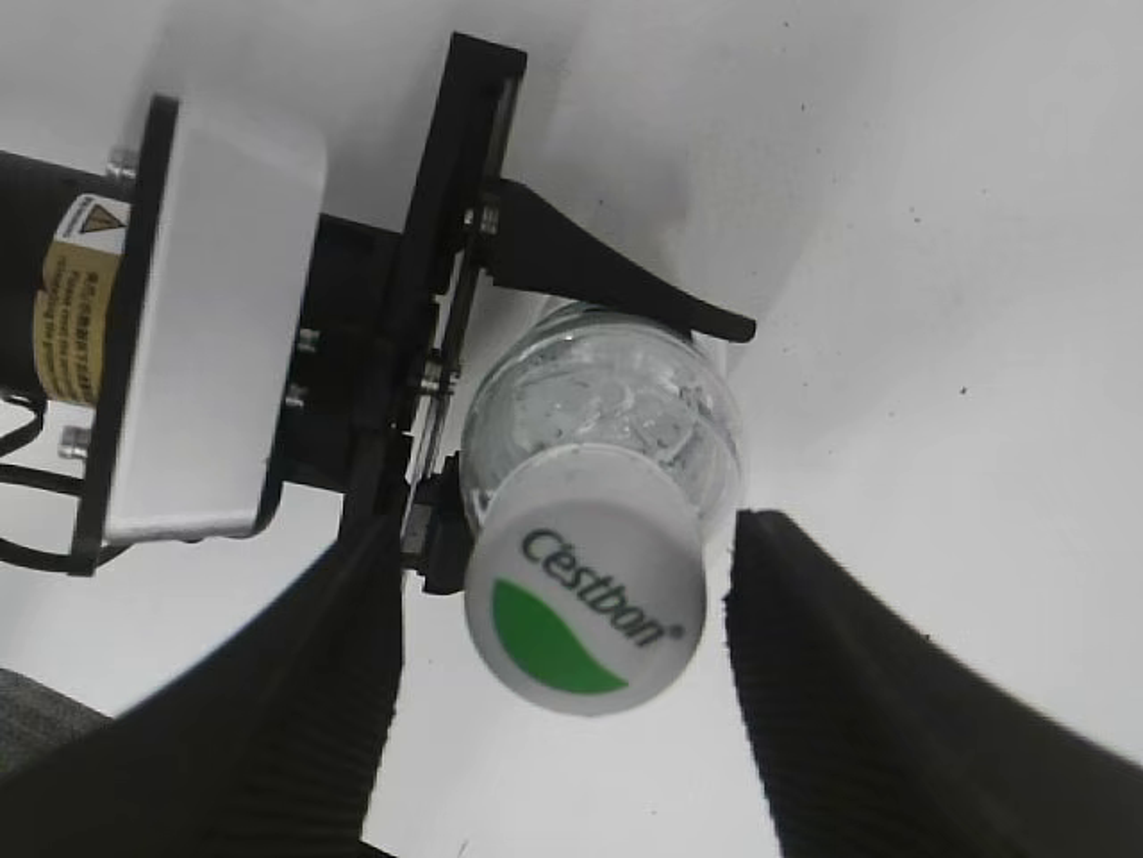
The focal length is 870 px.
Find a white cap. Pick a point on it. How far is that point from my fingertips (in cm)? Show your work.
Where the fingertips would meet: at (567, 579), depth ~ 12.1 cm
White cap: at (584, 585), depth ~ 12.0 cm
Forward = object depth - fingertip depth = 12.0 - 12.1 = -0.1 cm
Right of the fingertips ~ 0.2 cm
Down from the fingertips ~ 0.0 cm
Distance = sqrt(forward**2 + right**2 + down**2) = sqrt((-0.1)**2 + 0.2**2 + 0.0**2) = 0.2 cm
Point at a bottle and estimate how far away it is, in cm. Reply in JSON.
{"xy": [600, 463], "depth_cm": 12.7}
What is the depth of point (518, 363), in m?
0.18
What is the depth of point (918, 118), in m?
0.28
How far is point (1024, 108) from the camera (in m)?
0.28
